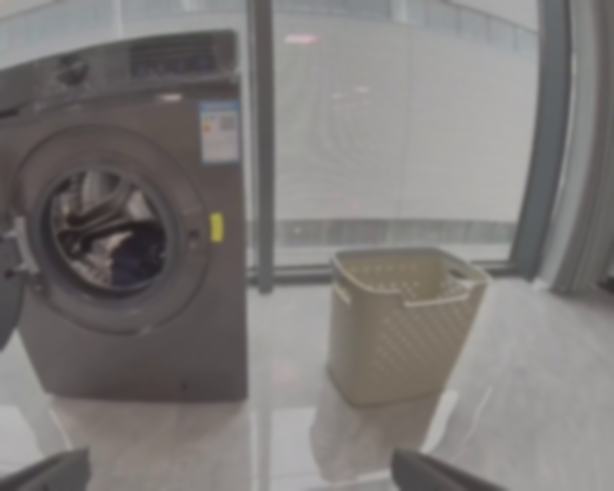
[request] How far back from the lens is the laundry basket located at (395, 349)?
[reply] 75.3 cm
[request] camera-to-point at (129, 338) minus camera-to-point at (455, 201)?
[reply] -99.6 cm
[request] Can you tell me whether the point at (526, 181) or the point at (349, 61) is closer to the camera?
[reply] the point at (349, 61)
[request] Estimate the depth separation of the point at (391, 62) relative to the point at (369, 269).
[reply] 36.6 cm
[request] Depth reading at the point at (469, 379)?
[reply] 94.0 cm
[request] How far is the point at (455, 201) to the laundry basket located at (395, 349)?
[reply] 114.1 cm
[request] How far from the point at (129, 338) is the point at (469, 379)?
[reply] 98.6 cm
